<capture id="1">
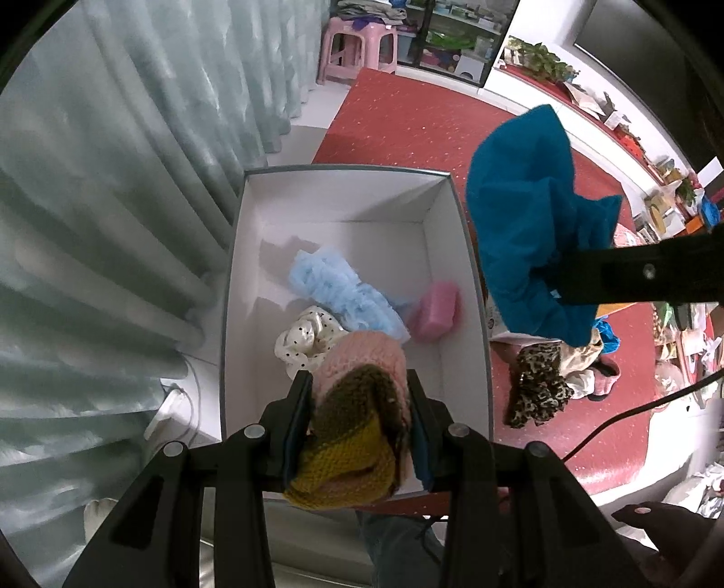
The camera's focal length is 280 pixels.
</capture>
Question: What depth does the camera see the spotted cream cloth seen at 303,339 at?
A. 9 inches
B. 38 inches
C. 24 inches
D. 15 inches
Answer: A.

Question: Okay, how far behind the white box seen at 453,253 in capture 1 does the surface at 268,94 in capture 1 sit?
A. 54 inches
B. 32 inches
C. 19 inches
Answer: C.

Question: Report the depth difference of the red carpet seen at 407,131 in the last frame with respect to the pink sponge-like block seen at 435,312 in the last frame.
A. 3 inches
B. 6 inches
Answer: B.

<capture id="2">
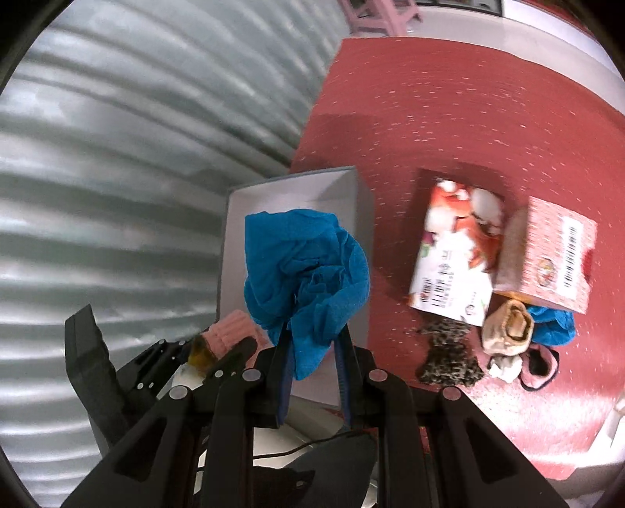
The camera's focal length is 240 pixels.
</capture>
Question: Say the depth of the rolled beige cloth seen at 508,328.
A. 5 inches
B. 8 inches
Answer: B.

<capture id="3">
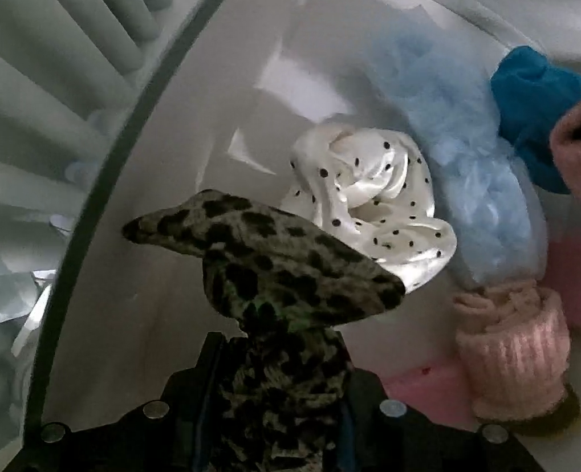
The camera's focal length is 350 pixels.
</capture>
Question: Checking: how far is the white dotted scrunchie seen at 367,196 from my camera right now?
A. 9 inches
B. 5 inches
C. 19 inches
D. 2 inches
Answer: B.

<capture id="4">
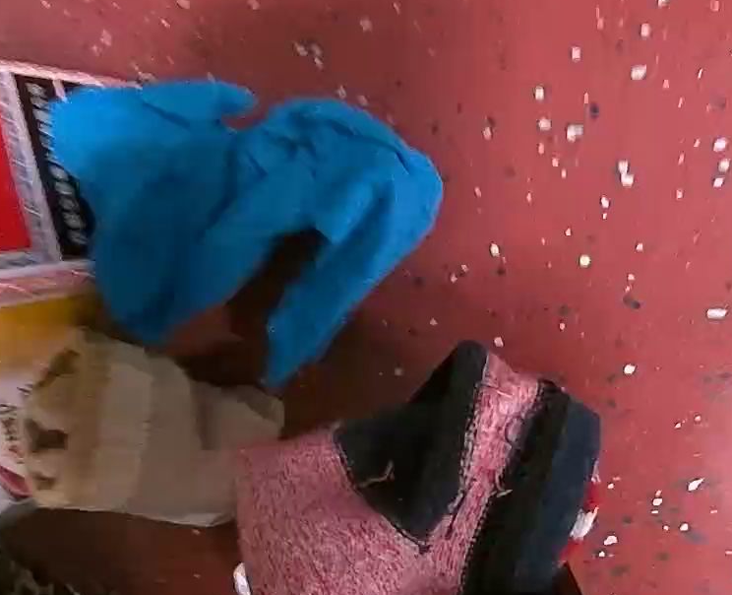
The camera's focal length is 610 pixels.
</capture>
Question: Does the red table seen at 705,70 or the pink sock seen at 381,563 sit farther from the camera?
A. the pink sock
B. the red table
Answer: B.

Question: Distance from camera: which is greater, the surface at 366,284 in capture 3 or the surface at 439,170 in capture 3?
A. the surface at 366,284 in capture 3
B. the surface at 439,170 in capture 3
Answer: B.

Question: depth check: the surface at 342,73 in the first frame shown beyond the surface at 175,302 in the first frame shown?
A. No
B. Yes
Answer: B.

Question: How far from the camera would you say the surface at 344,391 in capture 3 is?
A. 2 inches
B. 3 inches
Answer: B.

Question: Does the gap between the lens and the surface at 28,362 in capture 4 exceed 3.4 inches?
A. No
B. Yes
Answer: B.

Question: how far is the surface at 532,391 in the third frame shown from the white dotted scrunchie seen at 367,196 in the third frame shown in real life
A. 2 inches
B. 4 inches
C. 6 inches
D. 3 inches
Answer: B.

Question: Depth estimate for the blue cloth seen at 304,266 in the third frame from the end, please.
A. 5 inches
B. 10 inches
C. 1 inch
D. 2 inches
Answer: A.

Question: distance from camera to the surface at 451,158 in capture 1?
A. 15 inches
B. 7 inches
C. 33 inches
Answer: A.

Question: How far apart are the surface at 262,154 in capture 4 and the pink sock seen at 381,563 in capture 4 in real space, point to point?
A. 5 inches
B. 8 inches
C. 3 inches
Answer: A.

